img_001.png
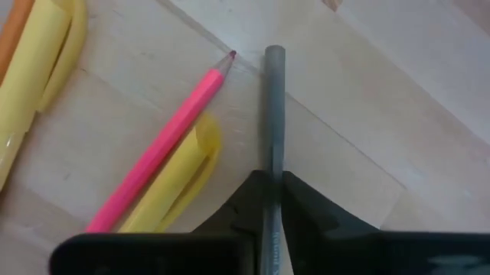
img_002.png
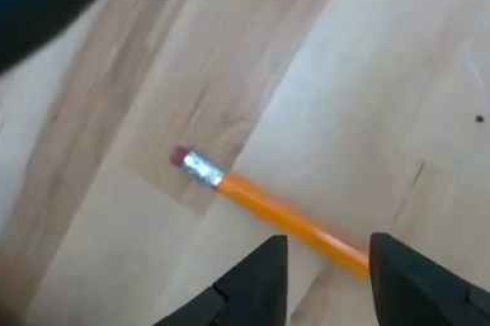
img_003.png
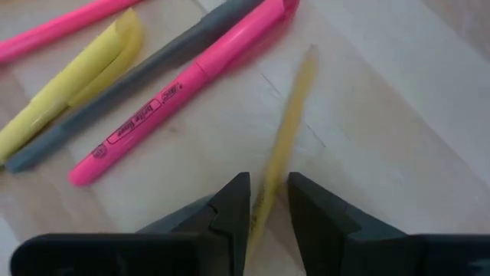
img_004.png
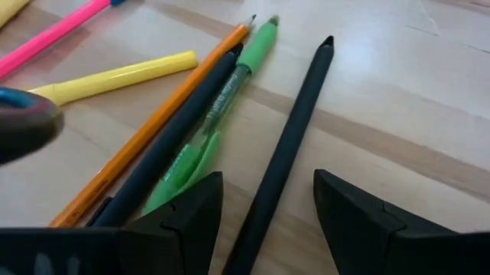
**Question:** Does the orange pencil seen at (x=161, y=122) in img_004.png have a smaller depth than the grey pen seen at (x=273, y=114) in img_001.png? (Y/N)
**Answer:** N

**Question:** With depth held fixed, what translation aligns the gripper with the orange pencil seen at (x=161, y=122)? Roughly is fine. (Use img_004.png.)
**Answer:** left: 2 in and up: 1 in

